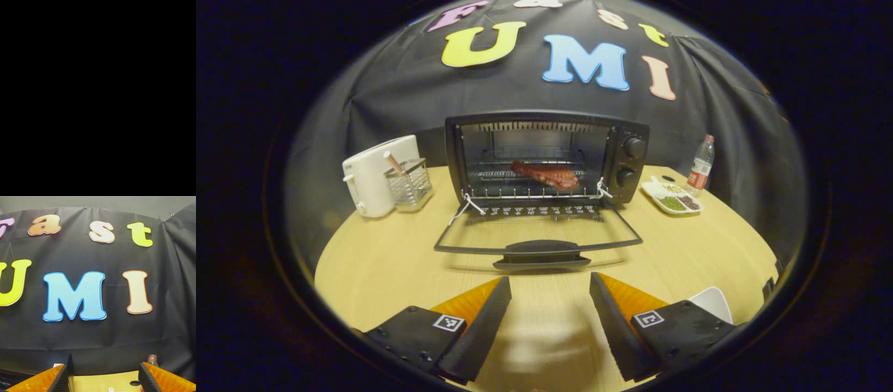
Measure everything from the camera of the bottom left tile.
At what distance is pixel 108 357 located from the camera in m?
0.640

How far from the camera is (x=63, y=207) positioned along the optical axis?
3.064 feet

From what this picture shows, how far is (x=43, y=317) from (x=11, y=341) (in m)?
0.251

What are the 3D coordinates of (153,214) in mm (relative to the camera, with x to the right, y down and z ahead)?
(526, -898, 1082)

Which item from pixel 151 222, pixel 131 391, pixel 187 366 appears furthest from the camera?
pixel 151 222

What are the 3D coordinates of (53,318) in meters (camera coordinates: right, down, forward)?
(-0.223, 0.135, 0.664)

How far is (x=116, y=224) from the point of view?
0.924m

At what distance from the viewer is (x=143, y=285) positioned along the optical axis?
0.784 m

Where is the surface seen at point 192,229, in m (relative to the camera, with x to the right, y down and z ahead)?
(0.677, -0.557, 0.745)

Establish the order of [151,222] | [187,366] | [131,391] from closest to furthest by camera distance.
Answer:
[131,391] < [187,366] < [151,222]

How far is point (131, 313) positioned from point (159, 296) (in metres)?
0.226

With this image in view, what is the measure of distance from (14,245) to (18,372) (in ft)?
2.799

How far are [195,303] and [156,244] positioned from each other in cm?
55.0

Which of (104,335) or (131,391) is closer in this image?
(131,391)

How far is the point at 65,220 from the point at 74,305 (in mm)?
717

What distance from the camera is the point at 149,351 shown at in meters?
0.672

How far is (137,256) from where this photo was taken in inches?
33.34

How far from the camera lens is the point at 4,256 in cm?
72.9

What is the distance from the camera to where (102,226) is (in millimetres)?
891

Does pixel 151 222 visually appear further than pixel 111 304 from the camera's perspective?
Yes

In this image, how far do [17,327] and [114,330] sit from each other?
0.519 metres

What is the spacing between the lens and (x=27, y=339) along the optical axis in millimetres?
621
